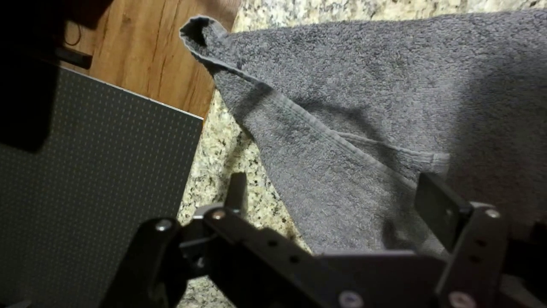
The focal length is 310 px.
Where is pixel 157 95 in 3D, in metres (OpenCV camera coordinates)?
(-0.497, -0.250, 1.328)

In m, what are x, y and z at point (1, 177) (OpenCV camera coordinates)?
(-1.309, 0.111, 1.503)

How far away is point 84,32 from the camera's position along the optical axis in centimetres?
130.5

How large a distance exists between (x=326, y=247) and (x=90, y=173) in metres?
1.431

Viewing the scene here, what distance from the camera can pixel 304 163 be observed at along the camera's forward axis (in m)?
0.311

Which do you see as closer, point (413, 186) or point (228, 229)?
point (228, 229)

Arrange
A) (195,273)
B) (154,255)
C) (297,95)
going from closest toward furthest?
(154,255) → (195,273) → (297,95)

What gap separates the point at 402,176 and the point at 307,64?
15.0 cm

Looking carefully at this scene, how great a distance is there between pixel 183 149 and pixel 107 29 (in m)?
0.579

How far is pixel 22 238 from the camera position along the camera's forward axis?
5.180 feet

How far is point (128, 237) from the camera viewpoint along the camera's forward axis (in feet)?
4.887

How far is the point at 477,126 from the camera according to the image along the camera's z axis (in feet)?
1.008

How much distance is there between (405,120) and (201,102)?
3.615 ft

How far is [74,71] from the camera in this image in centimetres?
134.4

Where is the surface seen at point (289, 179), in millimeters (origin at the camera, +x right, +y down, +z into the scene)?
(14, 25, 312)

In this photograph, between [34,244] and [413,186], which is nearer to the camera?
[413,186]

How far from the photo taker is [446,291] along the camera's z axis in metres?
0.073

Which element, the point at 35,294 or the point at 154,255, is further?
the point at 35,294

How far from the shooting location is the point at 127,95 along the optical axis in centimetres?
133.1

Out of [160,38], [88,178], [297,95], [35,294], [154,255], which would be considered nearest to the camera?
[154,255]

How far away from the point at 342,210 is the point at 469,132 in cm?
14.5

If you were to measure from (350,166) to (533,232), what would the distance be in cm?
19.5

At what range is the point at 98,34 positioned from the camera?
130.2 cm
